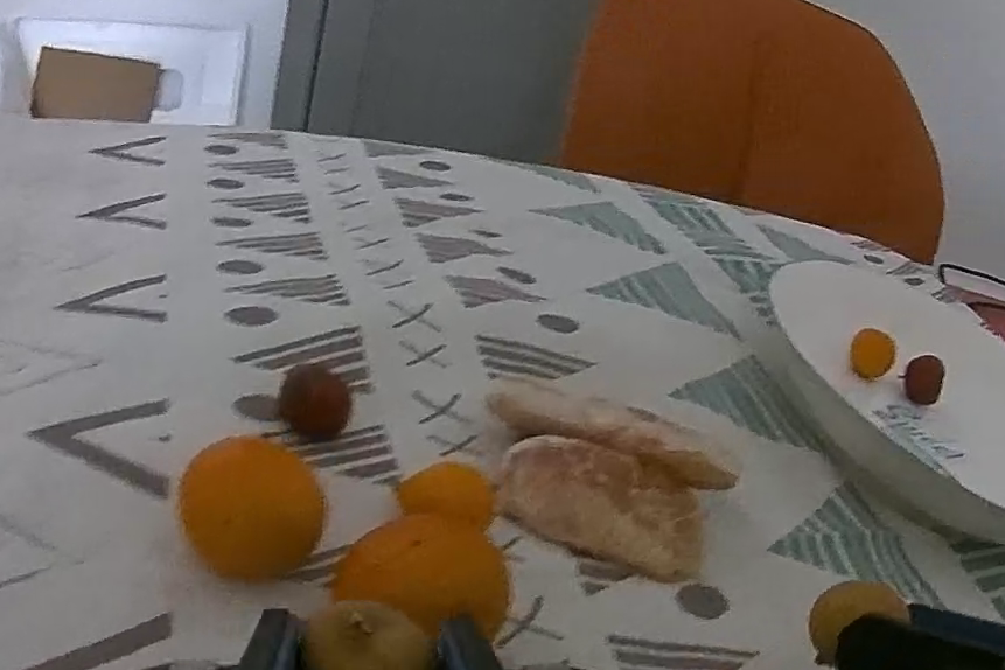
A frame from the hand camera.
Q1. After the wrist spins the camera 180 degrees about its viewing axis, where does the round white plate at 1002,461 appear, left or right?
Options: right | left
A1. left

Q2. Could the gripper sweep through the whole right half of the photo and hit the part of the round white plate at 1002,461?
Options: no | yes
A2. yes

